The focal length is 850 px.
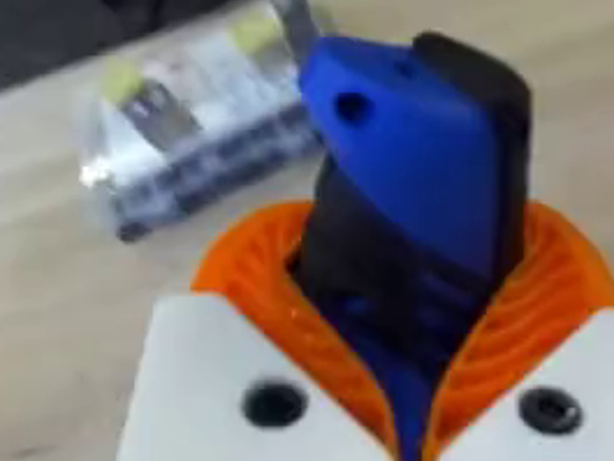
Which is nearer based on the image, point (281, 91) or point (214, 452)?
point (214, 452)

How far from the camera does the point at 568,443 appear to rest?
111 mm

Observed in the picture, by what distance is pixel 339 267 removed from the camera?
15.5 cm

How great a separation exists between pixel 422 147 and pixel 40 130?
0.618 m

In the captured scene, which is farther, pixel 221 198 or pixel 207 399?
pixel 221 198

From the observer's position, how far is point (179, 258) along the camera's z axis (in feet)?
1.942

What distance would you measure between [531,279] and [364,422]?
1.71 inches

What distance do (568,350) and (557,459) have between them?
0.022 metres

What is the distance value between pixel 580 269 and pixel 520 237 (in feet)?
0.040

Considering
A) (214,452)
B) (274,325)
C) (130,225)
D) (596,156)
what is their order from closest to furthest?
(214,452)
(274,325)
(596,156)
(130,225)

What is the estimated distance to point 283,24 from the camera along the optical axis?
23.74 inches

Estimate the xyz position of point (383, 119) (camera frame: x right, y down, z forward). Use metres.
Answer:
(0.013, -0.020, 0.147)

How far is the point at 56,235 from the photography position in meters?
0.647

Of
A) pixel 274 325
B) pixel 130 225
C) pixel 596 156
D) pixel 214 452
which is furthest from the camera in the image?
pixel 130 225

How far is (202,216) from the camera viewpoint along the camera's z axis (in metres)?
0.600

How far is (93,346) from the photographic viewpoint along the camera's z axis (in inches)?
22.90

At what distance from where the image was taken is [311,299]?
0.516ft

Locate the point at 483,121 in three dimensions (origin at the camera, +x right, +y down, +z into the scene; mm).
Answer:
(30, -19, 142)

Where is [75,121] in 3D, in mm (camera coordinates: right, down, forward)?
(-186, -89, 701)

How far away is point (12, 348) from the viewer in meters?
0.607

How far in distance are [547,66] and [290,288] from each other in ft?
1.504

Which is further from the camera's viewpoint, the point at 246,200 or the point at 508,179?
the point at 246,200
